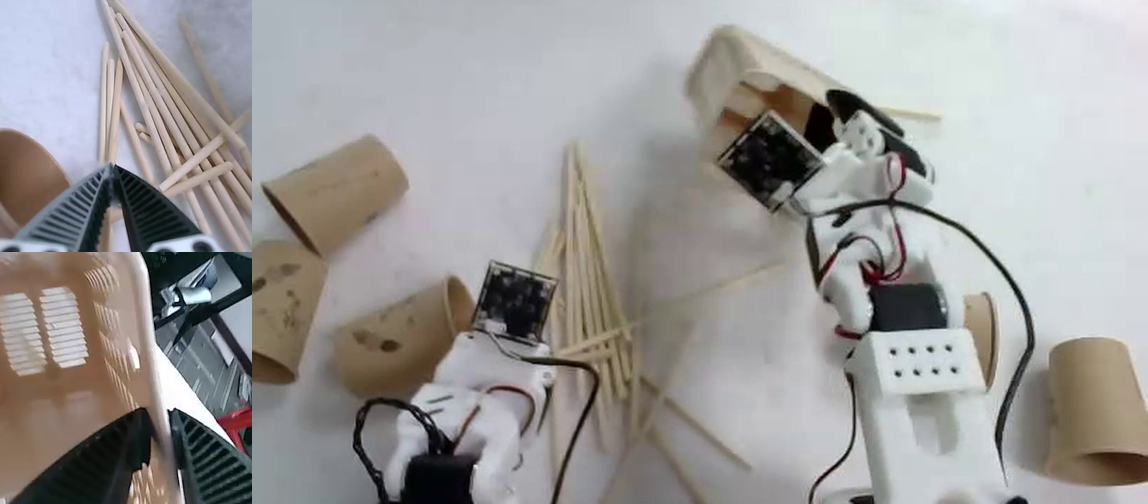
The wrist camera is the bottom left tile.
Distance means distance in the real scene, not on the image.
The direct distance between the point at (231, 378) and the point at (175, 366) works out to 1.4 ft.
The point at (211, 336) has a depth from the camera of 6.1 ft.
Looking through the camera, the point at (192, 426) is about 0.4 ft away.
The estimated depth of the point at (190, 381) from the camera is 5.2 ft.
